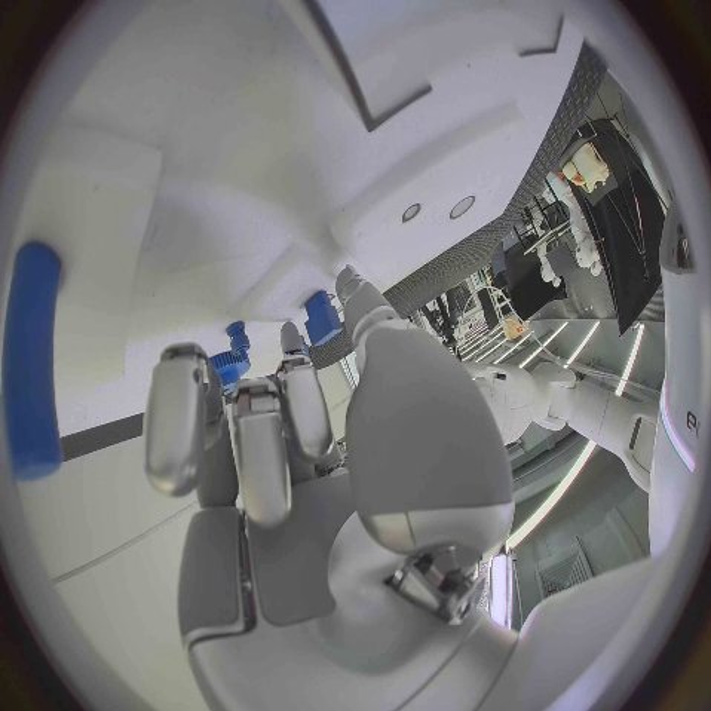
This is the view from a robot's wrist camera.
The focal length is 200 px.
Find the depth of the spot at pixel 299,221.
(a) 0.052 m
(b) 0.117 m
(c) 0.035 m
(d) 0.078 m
d

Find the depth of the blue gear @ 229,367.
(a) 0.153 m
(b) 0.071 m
a

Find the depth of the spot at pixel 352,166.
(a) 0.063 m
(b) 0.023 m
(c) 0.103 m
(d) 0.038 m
a

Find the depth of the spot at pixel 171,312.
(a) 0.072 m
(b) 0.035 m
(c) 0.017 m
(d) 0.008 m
a

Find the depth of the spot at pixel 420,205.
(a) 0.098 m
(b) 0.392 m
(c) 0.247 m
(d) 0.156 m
a

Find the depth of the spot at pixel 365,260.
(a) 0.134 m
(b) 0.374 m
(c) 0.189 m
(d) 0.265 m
a

